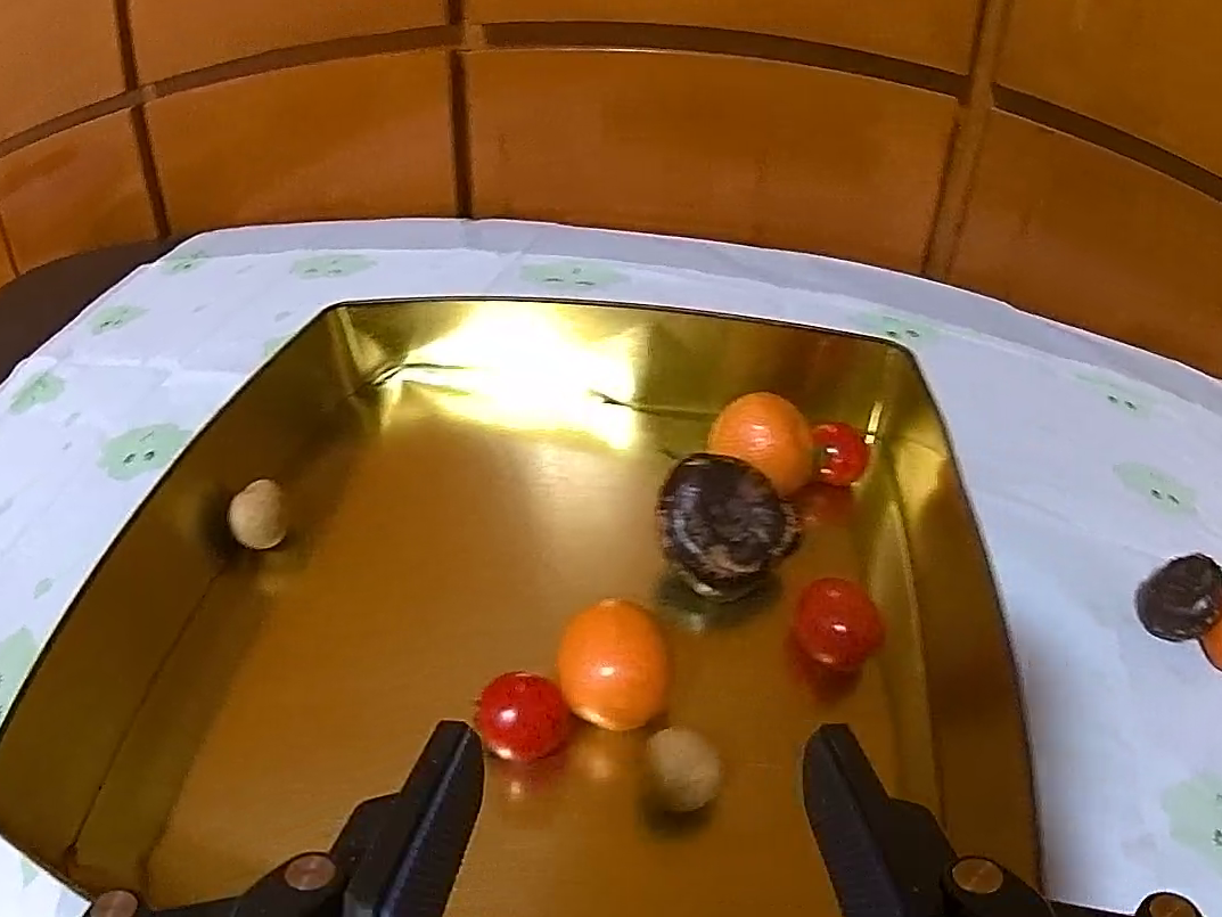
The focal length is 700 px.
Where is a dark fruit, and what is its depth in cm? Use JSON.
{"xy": [724, 524], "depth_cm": 23.1}
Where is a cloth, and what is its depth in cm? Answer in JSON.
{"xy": [1180, 797], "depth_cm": 19.4}
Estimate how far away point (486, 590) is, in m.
0.249
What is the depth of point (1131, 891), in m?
0.171
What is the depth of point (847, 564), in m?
0.265
